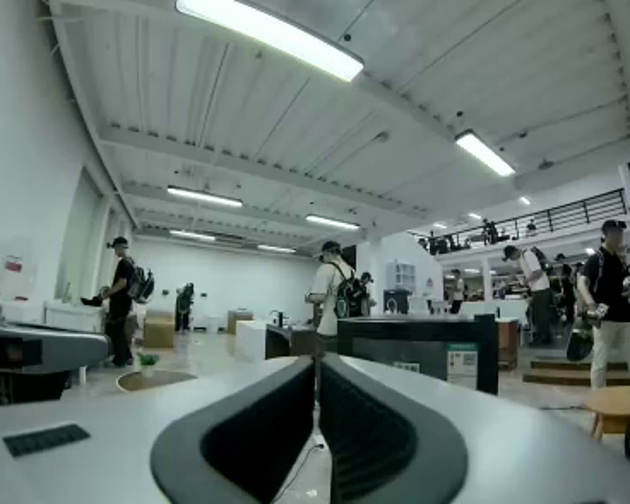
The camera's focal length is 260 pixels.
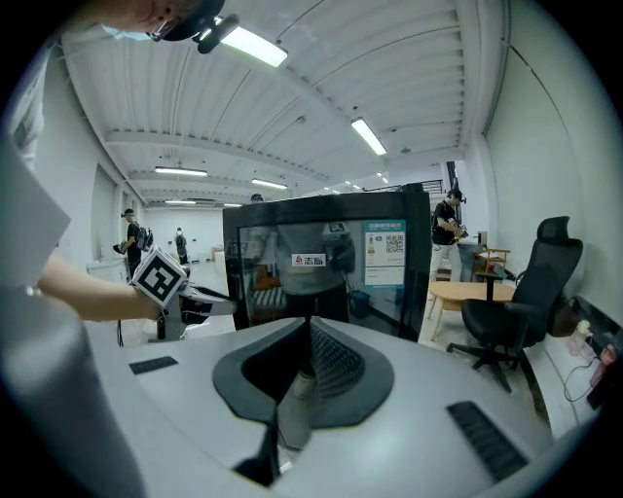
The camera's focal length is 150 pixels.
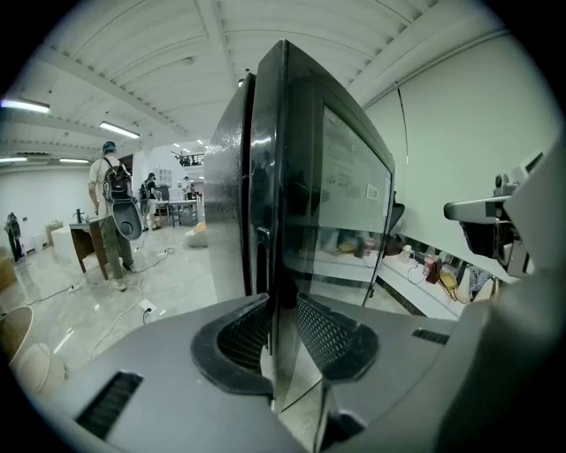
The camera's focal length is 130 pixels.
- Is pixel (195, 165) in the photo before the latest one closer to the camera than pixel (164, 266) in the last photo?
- No
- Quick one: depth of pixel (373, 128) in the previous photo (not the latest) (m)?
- Around 2.11 m
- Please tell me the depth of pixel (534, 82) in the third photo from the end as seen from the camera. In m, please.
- Around 1.57 m
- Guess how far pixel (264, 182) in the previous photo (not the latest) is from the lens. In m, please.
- Around 3.82 m
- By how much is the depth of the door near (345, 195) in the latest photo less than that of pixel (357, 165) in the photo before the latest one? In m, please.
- 3.52 m
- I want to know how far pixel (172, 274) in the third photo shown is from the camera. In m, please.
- Around 1.36 m
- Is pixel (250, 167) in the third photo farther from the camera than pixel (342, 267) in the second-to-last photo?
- No
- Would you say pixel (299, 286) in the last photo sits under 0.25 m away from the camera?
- Yes
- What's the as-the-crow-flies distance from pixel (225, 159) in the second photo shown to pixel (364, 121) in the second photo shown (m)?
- Around 3.01 m
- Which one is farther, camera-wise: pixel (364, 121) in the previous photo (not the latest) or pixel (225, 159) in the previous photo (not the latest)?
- Pixel (225, 159) in the previous photo (not the latest)
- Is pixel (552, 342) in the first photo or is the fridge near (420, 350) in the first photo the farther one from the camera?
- Pixel (552, 342) in the first photo
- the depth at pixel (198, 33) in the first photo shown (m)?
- Around 1.44 m
